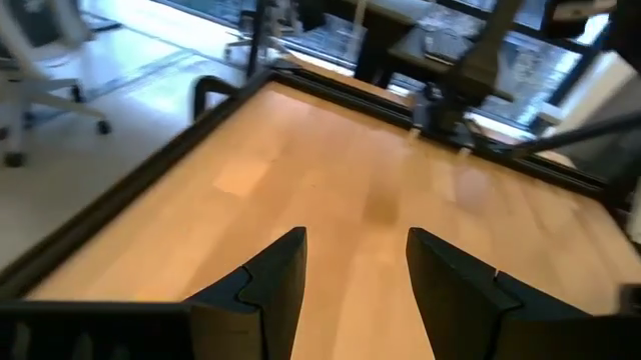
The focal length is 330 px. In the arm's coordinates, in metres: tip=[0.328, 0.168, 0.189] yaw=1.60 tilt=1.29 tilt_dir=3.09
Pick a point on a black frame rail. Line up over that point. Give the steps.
Black frame rail: pixel (30, 269)
Where the gripper would land: below the picture
Error right in the picture ≈ -0.200 m
Error up in the picture ≈ 0.084 m
Picture right, in the arm's axes = (cos(yaw), sin(yaw)) = (cos(1.60), sin(1.60)) = (-0.029, 1.000)
Picture up, in the arm's axes = (-sin(yaw), cos(yaw)) = (-1.000, -0.029)
Move = error right * picture right + error up * picture up = -0.200 * (-0.029, 1.000) + 0.084 * (-1.000, -0.029) = (-0.078, -0.202) m
Target = tip + move = (0.328, 0.168) + (-0.078, -0.202) = (0.250, -0.034) m
Distance to move = sqrt((-0.078)^2 + (-0.202)^2) = 0.217 m
Already lined up (within 0.02 m)? 0.217 >= 0.02, so no
